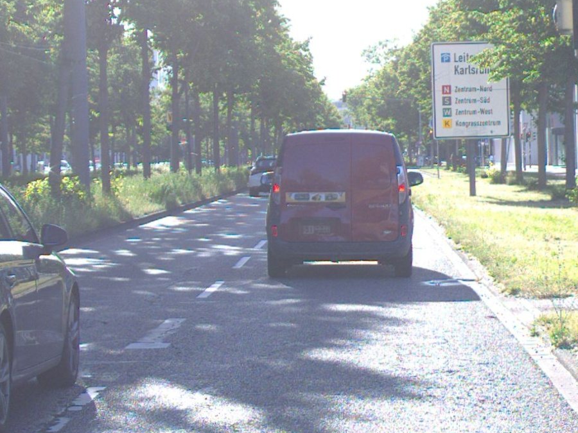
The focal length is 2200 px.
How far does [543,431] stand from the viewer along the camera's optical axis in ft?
40.1

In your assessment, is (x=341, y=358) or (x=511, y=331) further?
(x=511, y=331)

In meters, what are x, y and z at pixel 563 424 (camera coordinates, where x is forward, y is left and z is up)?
(12.46, -1.56, -1.17)

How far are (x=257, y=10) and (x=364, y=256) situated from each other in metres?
46.4

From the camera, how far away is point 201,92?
7305cm

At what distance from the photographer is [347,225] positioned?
83.3ft

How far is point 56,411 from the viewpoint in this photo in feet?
43.7

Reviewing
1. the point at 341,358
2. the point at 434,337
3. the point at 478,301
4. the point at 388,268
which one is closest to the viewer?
the point at 341,358

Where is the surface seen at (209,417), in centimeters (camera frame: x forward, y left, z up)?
(1299, 46, -117)

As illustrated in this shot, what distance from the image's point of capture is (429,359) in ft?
53.9

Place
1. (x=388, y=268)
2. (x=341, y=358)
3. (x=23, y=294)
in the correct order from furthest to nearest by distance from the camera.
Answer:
(x=388, y=268), (x=341, y=358), (x=23, y=294)

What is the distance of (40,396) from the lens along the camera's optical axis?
40.8ft

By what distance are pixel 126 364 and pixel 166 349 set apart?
4.35ft

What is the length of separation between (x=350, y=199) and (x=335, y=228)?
0.38 m

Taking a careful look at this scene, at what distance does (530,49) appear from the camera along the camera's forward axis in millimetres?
61018

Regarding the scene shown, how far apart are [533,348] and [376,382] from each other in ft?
9.19

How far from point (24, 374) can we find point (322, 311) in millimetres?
10385

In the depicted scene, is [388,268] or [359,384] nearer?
[359,384]

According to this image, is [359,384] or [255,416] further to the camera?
[359,384]

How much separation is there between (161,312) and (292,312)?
1.30 meters

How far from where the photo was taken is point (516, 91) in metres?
67.9

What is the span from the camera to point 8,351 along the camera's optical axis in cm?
1118

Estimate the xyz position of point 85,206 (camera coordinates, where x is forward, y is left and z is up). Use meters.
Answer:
(41.93, 3.85, 0.19)
